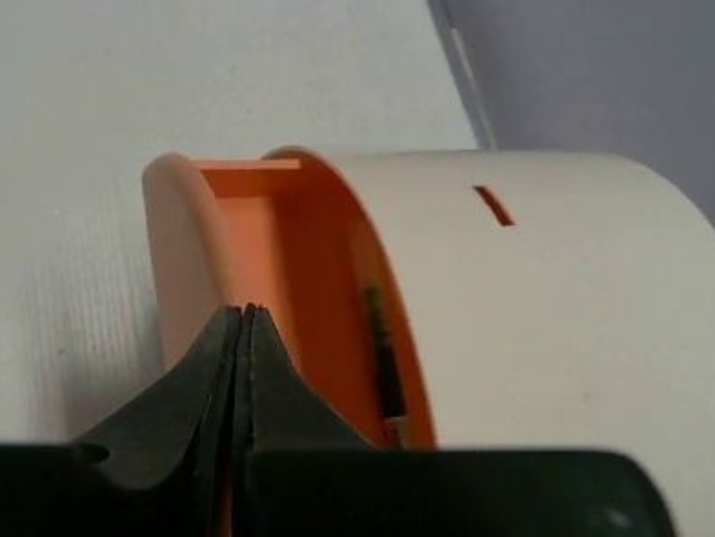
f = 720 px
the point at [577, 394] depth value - 25.1 centimeters.
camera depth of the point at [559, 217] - 28.5 centimeters.
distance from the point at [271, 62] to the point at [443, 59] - 16.6 centimeters.
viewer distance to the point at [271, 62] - 55.3 centimeters.
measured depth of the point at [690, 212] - 32.1 centimeters.
